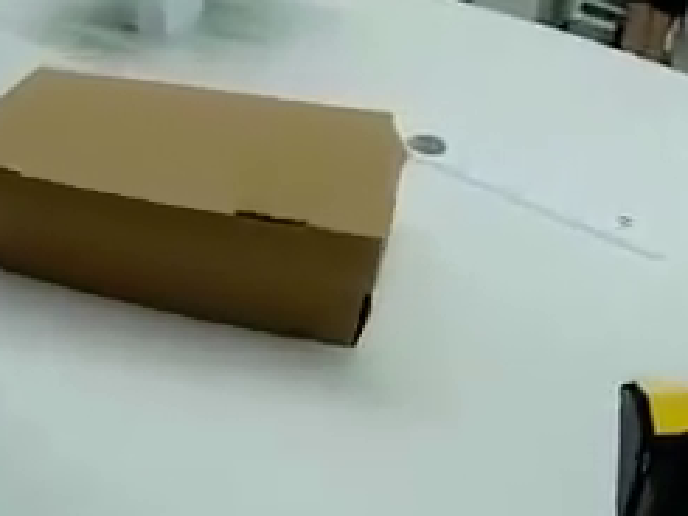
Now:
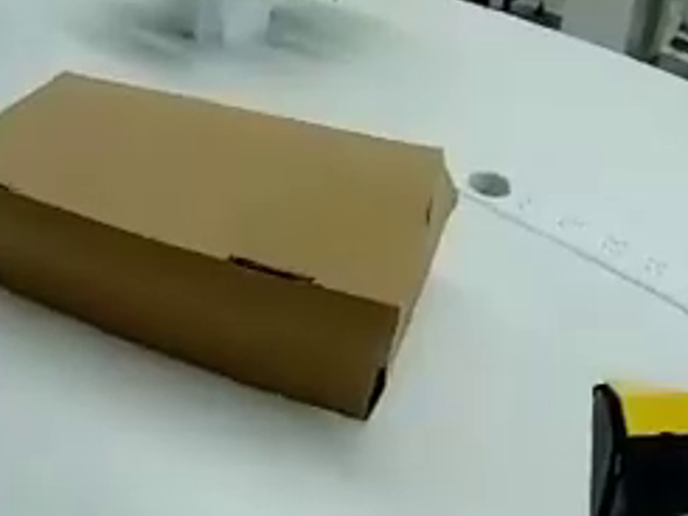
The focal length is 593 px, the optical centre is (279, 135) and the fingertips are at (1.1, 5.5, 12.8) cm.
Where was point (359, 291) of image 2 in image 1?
[350, 229]
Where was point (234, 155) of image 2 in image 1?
[216, 130]
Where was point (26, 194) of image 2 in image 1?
[36, 177]
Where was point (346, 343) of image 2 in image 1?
[334, 278]
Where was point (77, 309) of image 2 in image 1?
[75, 280]
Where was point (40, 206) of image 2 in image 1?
[51, 186]
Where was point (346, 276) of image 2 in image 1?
[334, 219]
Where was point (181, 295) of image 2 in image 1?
[177, 255]
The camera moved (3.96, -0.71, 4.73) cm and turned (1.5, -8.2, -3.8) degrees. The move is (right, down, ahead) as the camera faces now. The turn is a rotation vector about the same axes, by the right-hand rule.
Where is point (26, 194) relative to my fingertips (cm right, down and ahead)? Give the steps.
Match in image 1: (36, 177)
Lens distortion: noticeable, but triangulation still works here
With the camera's turn undone = (36, 177) rotated by (-1.5, 8.2, 3.8) degrees = (127, 178)
Parallax in x = 127 - 26 = 101 px
Pixels from centre = 127 - 279 = -152 px
Depth = (focal length * move right - pixels from centre * move ahead) / parallax = (593 * 3.96 - (-152) * 4.73) / 101 = (2348.28 - (-718.96)) / 101 = 3067.24 / 101 = 30.4 cm
Right of the camera ≈ -13.9 cm
Down from the camera ≈ 3.3 cm
Offset = (right, down, depth) - fingertips = (-13.9, 3.3, 30.4) - (1.1, 5.5, 12.8) = (-15.0, -2.2, 17.6) cm
If I closed now, would that point be between the fingertips? no
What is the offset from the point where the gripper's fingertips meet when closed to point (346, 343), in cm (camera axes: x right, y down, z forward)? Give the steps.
Match in image 1: (334, 278)
Lens distortion: small
With the camera's turn undone = (334, 278) rotated by (-1.5, 8.2, 3.8) degrees = (411, 304)
Parallax in x = 411 - 346 = 65 px
Pixels from centre = 411 - 279 = 132 px
Depth = (focal length * move right - pixels from centre * move ahead) / parallax = (593 * 3.96 - 132 * 4.73) / 65 = (2348.28 - 624.36) / 65 = 1723.92 / 65 = 26.5 cm
Right of the camera ≈ 3.2 cm
Down from the camera ≈ 9.8 cm
Offset = (right, down, depth) - fingertips = (3.2, 9.8, 26.5) - (1.1, 5.5, 12.8) = (2.1, 4.3, 13.7) cm
If I closed now, would that point be between the fingertips? no
